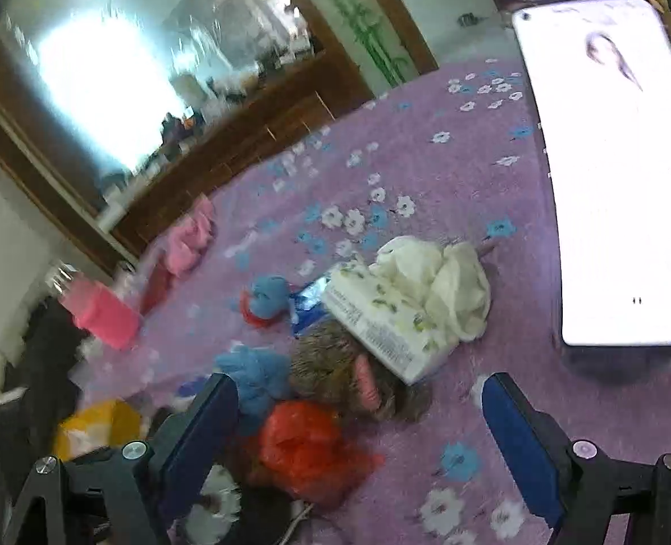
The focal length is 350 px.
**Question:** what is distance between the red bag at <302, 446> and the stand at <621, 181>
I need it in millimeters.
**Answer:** roughly 190 millimeters

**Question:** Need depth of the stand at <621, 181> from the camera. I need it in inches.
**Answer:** About 3.6 inches.

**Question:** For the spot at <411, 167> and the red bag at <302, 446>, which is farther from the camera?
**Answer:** The spot at <411, 167>, by depth.

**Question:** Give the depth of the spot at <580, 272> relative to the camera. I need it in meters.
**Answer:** It's 0.109 meters away.

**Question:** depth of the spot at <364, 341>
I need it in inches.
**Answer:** I'd say 6.8 inches.

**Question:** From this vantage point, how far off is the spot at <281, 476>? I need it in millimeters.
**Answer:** Close to 167 millimeters.

